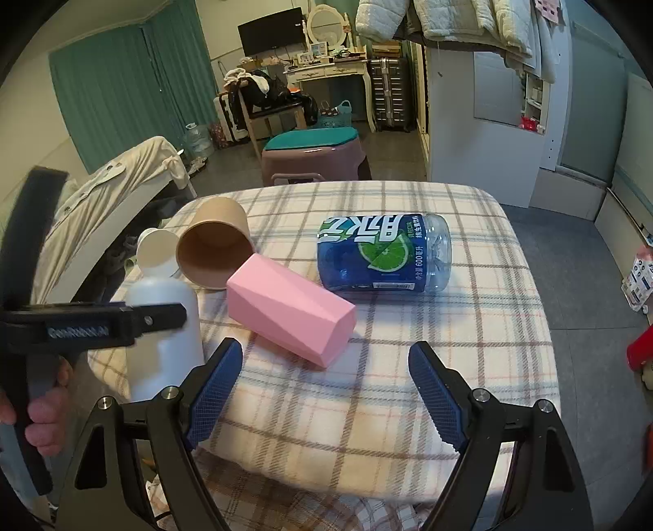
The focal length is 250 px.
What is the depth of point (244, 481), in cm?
14.0
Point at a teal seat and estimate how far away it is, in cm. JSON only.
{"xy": [327, 137], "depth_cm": 70.3}
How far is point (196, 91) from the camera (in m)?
2.339
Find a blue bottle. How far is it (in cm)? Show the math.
Pixel: (395, 251)
Edge pixels: (317, 253), (451, 253)
Apparent size = 451 - 317 = 134 px
Real size ≈ 10.7 cm
Depth = focal length · real size / apparent size = 250 · 10.7 / 134 = 20.0 cm
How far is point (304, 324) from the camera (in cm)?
17.0
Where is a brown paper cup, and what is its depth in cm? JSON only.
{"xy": [216, 244], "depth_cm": 31.0}
